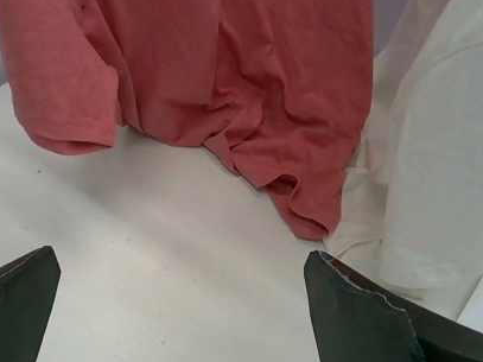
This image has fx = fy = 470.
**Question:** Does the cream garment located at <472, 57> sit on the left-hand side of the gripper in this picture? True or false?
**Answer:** false

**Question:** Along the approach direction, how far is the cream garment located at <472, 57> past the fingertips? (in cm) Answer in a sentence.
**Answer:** For the fingertips to be even with the cream garment located at <472, 57>, the arm must advance 14.6 centimetres.

